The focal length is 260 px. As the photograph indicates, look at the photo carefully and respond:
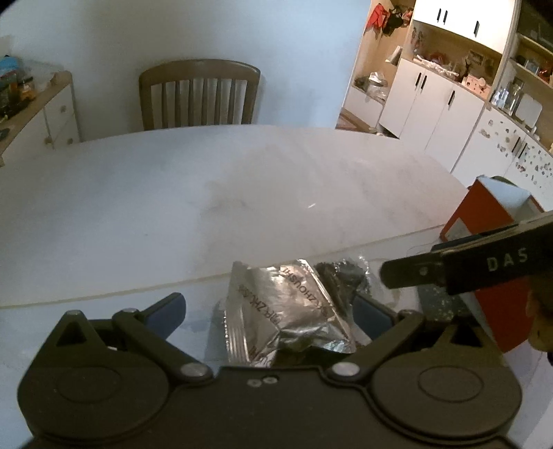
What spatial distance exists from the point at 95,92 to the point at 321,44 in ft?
3.188

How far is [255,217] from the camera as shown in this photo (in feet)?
0.908

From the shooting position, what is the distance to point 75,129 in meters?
0.728

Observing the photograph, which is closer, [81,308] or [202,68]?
[81,308]

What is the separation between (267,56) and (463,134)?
1639mm

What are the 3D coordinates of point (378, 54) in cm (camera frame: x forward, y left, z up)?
(216.8, -118.7, 202.2)

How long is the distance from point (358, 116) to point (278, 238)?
9.316 feet

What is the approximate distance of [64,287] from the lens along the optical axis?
0.580 ft

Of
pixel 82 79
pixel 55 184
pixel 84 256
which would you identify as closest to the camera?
pixel 84 256

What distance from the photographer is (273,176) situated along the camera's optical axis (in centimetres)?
33.5

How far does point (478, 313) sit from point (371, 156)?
324 mm

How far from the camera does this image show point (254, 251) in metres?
0.246

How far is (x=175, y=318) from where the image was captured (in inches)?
4.71

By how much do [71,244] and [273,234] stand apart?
0.218m

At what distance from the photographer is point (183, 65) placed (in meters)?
0.716

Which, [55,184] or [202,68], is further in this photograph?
[202,68]

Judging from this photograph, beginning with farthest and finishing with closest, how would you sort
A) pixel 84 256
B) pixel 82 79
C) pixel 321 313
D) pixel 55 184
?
1. pixel 82 79
2. pixel 55 184
3. pixel 84 256
4. pixel 321 313

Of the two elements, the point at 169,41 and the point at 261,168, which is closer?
the point at 261,168

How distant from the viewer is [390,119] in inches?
85.69

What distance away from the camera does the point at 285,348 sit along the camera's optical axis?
0.153 metres

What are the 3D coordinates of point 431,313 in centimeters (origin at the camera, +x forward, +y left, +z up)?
(22.6, -16.8, -8.1)

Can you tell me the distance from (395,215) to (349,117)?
2787 millimetres

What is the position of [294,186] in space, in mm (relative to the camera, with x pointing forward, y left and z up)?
(327, -28, 64)
